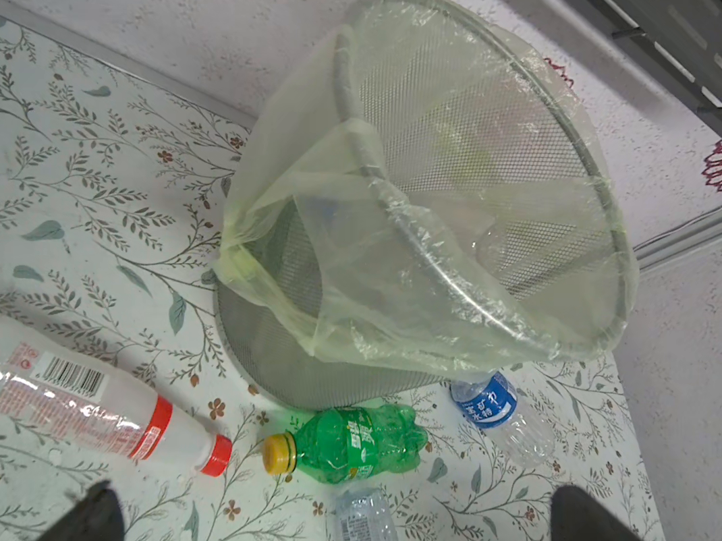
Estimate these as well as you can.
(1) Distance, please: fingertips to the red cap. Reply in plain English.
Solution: The straight-line distance between the gripper tips and the red cap is 30.3cm.
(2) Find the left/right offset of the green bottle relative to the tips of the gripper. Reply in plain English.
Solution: To line the gripper up with the green bottle, it needs to move 0.6cm to the right.
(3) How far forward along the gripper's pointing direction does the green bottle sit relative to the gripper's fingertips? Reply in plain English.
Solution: Ignoring sideways offset, the green bottle is ahead of the fingertips along the gripper's pointing direction by 22.4cm.
